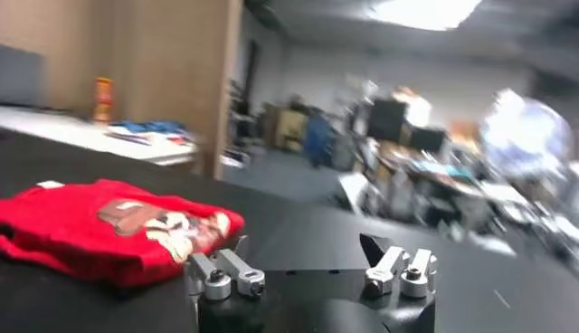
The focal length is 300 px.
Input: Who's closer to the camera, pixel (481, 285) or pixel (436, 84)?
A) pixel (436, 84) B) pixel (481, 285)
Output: B) pixel (481, 285)
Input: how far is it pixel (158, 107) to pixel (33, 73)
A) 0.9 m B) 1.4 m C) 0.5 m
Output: C) 0.5 m
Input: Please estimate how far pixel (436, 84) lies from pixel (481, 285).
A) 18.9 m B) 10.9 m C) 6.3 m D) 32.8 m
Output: C) 6.3 m
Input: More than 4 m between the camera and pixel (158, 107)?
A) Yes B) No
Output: B) No
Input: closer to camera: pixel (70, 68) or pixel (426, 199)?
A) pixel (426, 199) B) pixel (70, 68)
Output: B) pixel (70, 68)
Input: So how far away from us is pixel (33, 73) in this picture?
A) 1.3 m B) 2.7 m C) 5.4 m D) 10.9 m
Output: A) 1.3 m
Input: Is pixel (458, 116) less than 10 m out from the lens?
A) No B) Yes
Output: B) Yes
